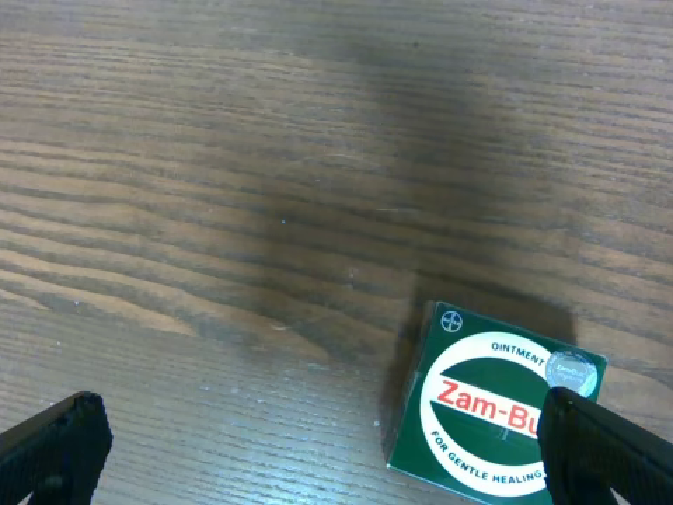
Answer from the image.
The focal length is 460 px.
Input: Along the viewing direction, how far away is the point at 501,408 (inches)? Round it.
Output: 6 inches
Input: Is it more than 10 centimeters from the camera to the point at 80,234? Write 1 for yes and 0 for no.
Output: 1
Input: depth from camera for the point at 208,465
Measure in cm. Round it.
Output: 19 centimeters
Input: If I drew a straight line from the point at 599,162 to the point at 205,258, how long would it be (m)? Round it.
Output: 0.18 meters
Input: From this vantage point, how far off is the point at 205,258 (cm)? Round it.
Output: 20 centimeters
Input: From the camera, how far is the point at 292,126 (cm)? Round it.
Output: 22 centimeters
